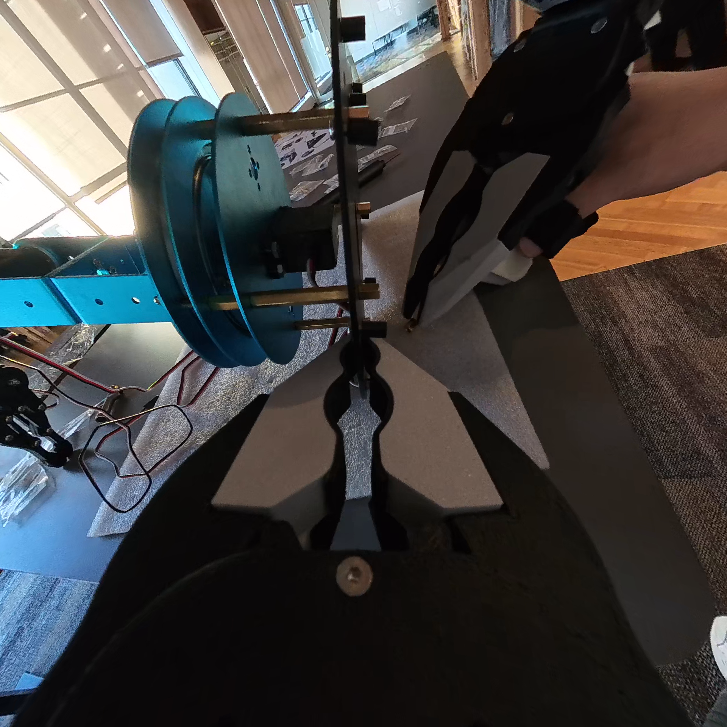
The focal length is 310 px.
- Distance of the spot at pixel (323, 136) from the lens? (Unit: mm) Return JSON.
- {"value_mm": 734}
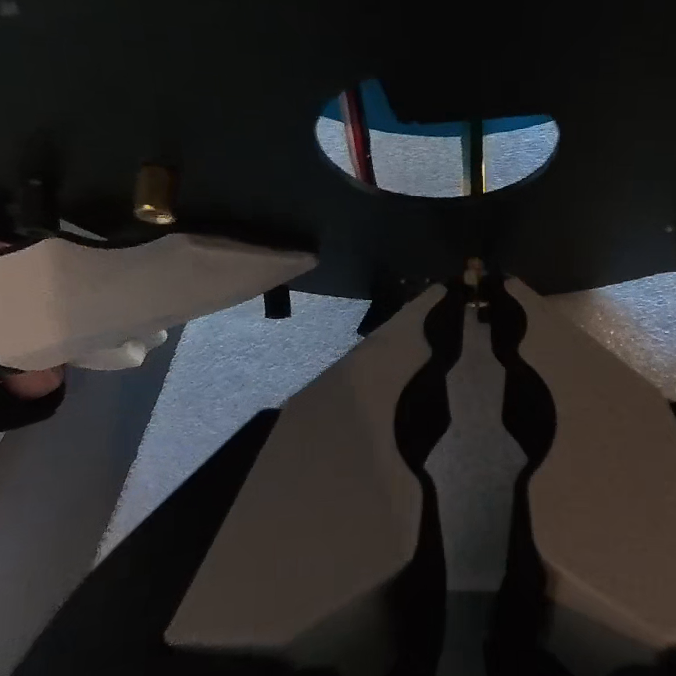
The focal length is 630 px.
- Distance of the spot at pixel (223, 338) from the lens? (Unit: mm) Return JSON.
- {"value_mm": 202}
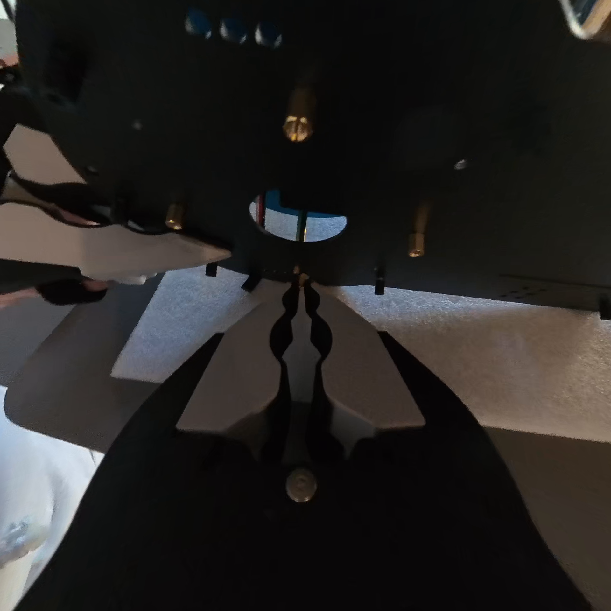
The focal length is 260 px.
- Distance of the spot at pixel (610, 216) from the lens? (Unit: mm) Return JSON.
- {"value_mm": 84}
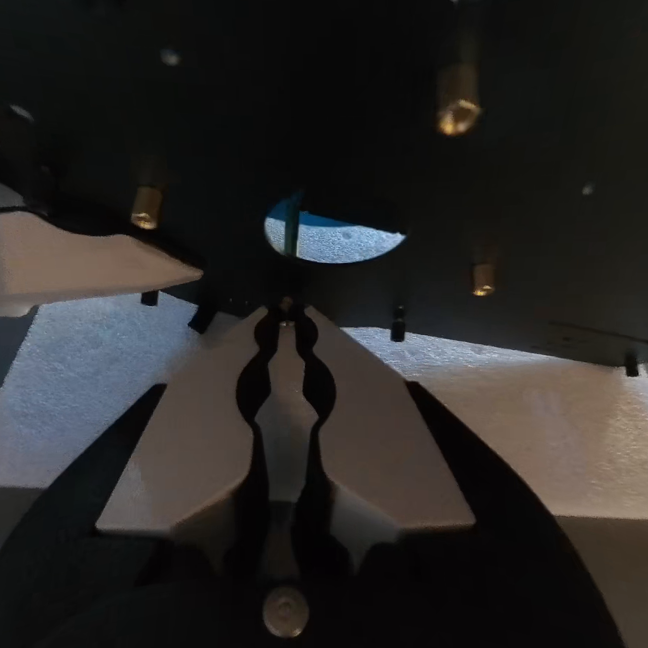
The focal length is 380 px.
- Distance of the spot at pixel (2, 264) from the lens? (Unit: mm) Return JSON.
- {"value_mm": 90}
